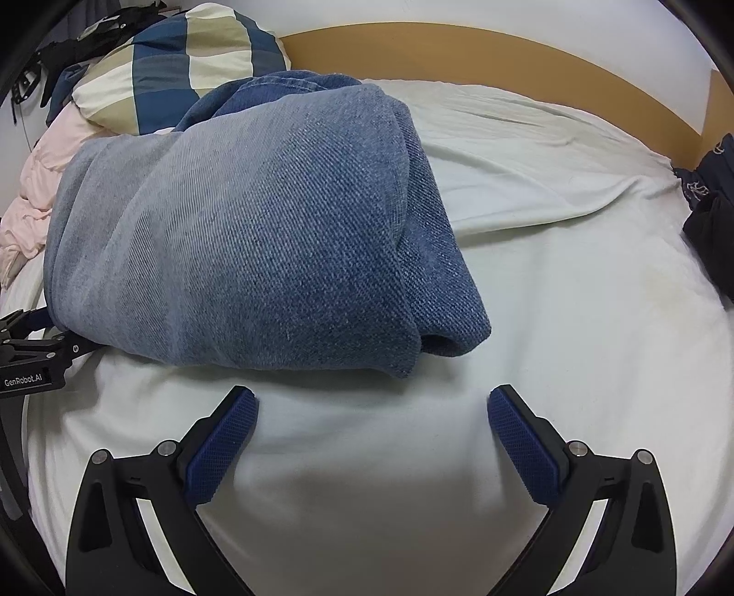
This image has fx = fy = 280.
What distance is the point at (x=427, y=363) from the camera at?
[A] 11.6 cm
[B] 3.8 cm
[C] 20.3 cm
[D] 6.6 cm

A

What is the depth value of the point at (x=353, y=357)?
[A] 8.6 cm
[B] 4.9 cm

A

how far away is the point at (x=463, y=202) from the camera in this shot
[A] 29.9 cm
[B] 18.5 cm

B

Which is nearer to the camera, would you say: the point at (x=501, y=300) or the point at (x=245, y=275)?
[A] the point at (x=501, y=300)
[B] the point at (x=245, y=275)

B

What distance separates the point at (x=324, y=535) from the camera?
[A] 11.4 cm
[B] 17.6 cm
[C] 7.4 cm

C

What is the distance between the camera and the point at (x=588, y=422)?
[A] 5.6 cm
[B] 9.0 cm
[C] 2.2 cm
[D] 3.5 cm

B

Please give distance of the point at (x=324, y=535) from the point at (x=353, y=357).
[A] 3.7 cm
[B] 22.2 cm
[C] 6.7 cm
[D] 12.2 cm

C

